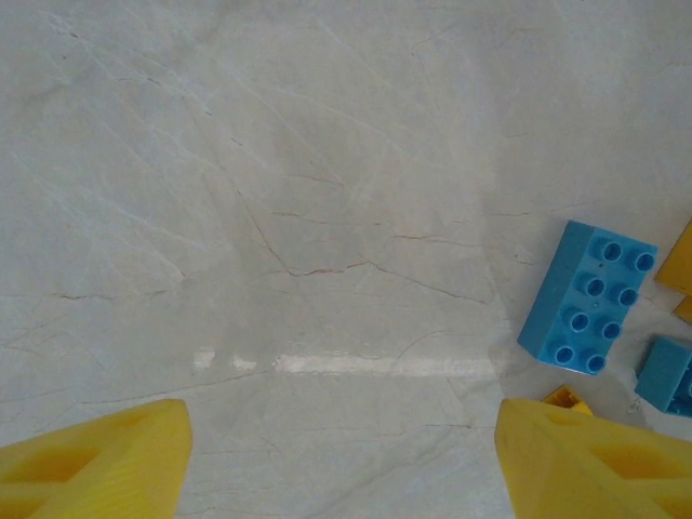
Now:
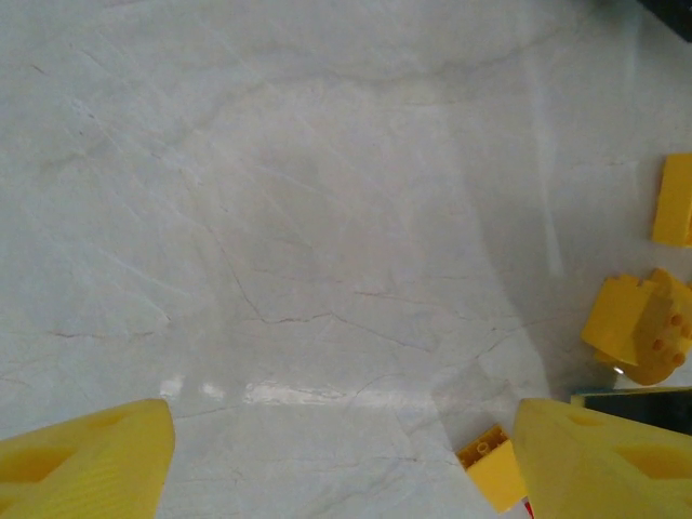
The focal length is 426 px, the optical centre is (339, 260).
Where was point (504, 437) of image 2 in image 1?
[574, 399]
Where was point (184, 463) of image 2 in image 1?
[211, 434]
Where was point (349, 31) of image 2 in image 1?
out of view
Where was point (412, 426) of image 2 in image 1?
[465, 389]
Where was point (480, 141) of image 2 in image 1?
[545, 41]
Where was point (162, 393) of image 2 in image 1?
[182, 358]
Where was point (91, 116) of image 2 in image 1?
[74, 35]
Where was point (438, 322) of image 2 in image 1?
[494, 269]
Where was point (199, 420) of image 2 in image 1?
[224, 387]
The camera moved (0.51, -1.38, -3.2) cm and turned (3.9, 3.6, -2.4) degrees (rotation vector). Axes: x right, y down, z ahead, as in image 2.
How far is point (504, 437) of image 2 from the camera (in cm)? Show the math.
Match in image 1: (574, 399)
Lens distortion: small
Without the rotation = (574, 399) rotated by (-3.9, -3.6, 2.4) degrees = (539, 436)
Disparity in x = 539 - 504 = 35 px
Pixels from centre = 539 - 339 = 200 px
Depth = (focal length * move right - pixels from centre * move ahead) / disparity = (426 * 0.51 - 200 * (-3.2)) / 35 = (217.26 - (-640)) / 35 = 857.26 / 35 = 24.5 cm
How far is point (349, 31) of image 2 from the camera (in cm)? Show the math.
Match in image 1: out of view, so can't triangulate
Estimated depth ~ 19.9 cm
